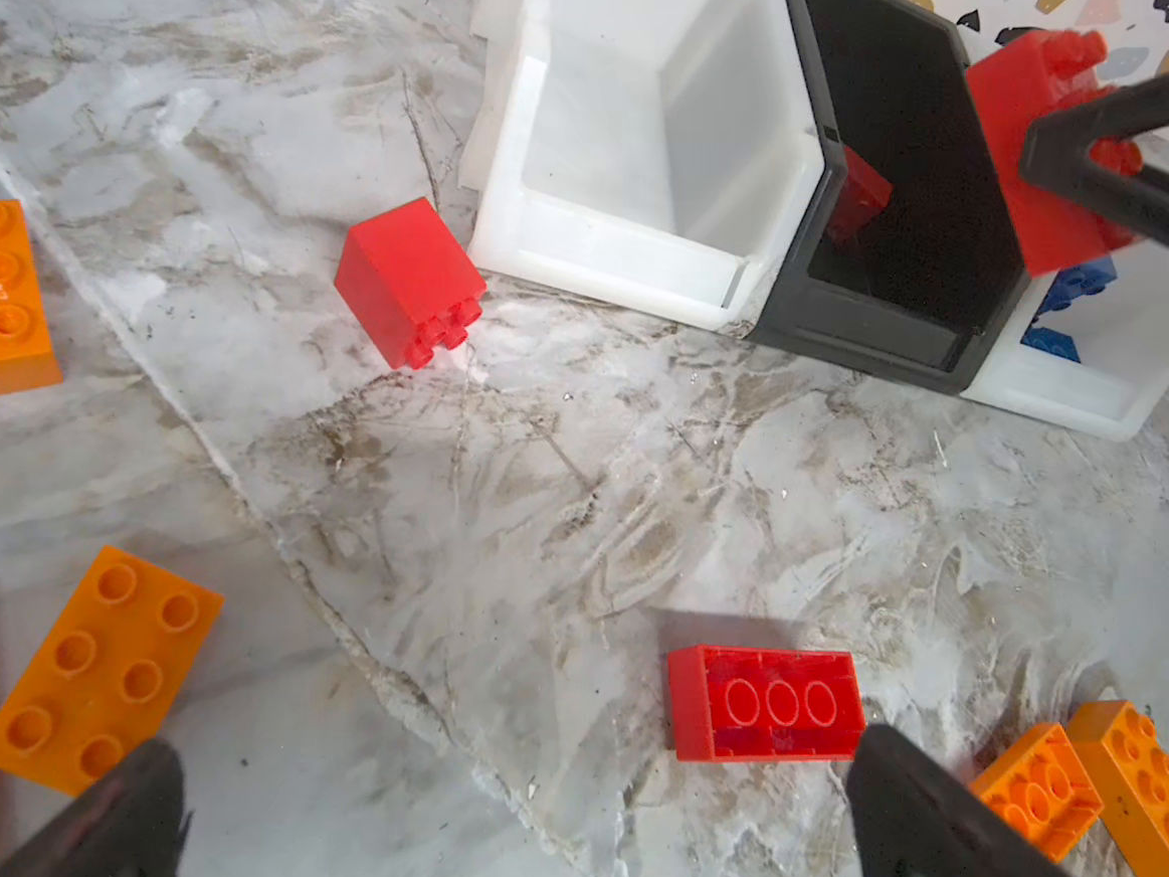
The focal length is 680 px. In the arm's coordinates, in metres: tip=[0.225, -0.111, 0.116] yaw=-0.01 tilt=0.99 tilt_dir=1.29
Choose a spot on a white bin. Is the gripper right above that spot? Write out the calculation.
White bin: at (642, 152)
Where the gripper would land: (351, 777)
Offset right in the image ≈ 0.117 m
Offset up in the image ≈ 0.256 m
Image right, in the arm's axes = (cos(yaw), sin(yaw)) = (cos(-0.01), sin(-0.01)) = (1.000, -0.010)
Image up, in the arm's axes = (-sin(yaw), cos(yaw)) = (0.010, 1.000)
Move = offset right × image right + offset up × image up = 0.117 × (1.000, -0.010) + 0.256 × (0.010, 1.000) = (0.120, 0.255) m
Target = tip + move = (0.225, -0.111) + (0.120, 0.255) = (0.345, 0.144) m
Distance to move = √(0.120² + 0.255²) = 0.282 m
Lined up (within 0.02 m)? 0.282 ≥ 0.02, so no
